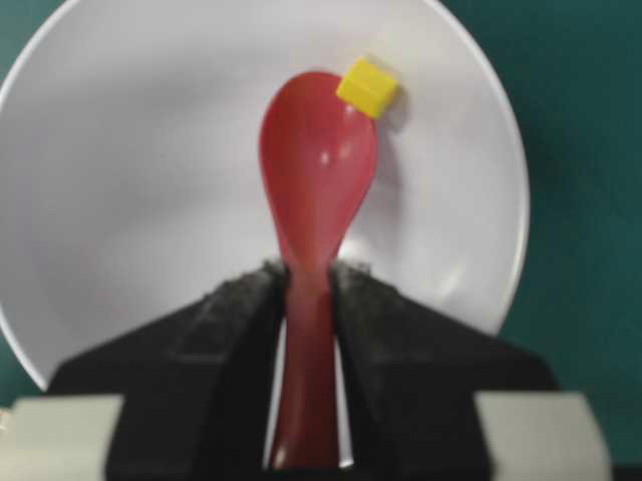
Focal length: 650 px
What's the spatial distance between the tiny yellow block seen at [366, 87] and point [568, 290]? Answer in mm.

The 3D distance between the tiny yellow block seen at [366, 87] and point [568, 290] comes to 108 millimetres.

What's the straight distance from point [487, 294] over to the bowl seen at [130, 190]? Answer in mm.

The estimated distance from the bowl seen at [130, 190] to point [487, 294] is 120 millimetres.

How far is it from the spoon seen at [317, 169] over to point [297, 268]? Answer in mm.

The spoon seen at [317, 169] and point [297, 268] sit about 43 millimetres from each other.

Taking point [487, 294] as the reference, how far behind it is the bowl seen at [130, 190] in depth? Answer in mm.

Compared with point [487, 294], the bowl seen at [130, 190] is farther from the lens by 39 millimetres.

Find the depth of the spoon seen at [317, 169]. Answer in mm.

The depth of the spoon seen at [317, 169] is 185 millimetres.

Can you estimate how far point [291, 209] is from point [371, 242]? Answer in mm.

The actual distance between point [371, 242] and point [291, 209] is close to 59 millimetres.

